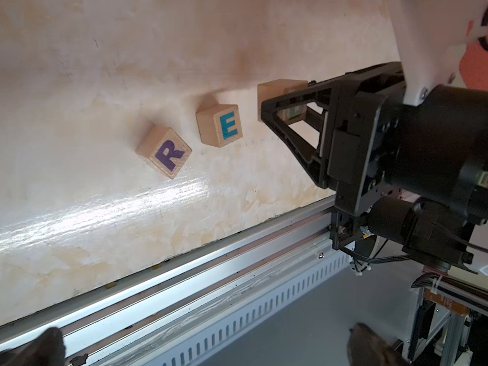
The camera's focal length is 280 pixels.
Lining up the fingers on the light-wood letter block located at (163, 148) means moving them 30 millimetres to the left and 9 millimetres up.
